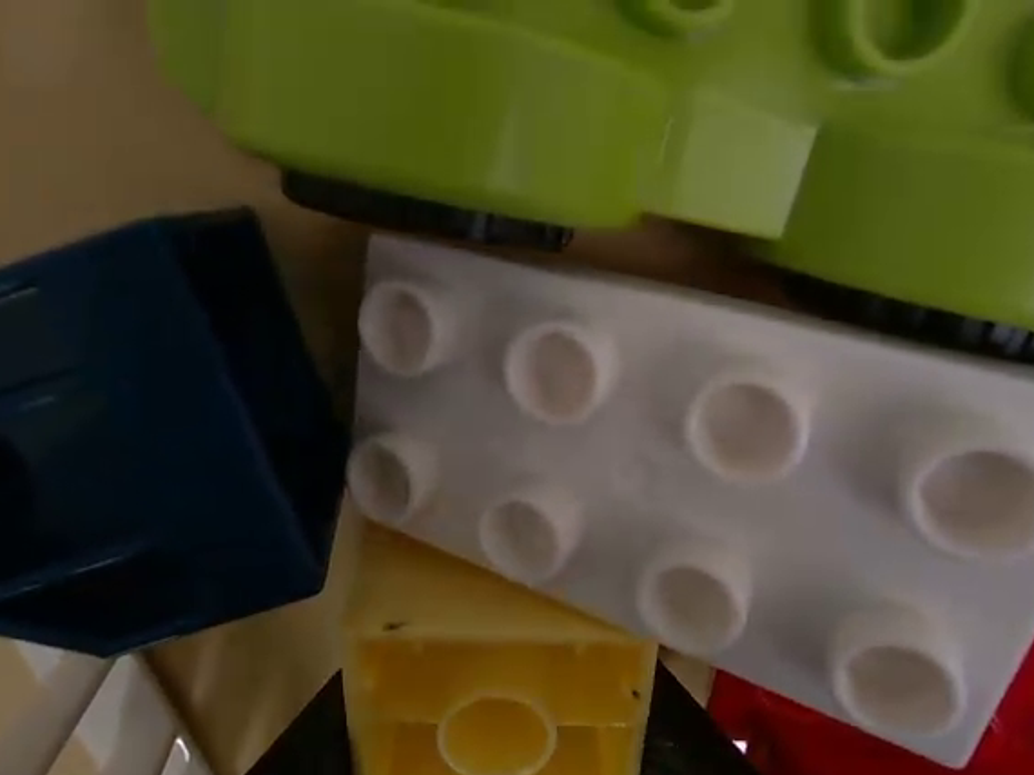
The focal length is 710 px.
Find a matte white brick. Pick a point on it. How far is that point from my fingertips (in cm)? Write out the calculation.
Where the fingertips would meet: at (492, 699), depth ≈ 9.5 cm
Matte white brick: at (637, 480), depth ≈ 6.0 cm
Ahead = object depth − fingertip depth = 6.0 − 9.5 = -3.5 cm
Right of the fingertips ≈ 1.2 cm
Down from the fingertips ≈ -3.1 cm
Straight-line distance = √(ahead² + right² + down²) = √((-3.5)² + 1.2² + (-3.1)²) = 4.8 cm
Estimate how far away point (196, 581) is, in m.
0.067
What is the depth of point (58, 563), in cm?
6.5
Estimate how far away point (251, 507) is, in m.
0.065
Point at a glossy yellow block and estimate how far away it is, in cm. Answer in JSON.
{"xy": [496, 741], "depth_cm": 7.3}
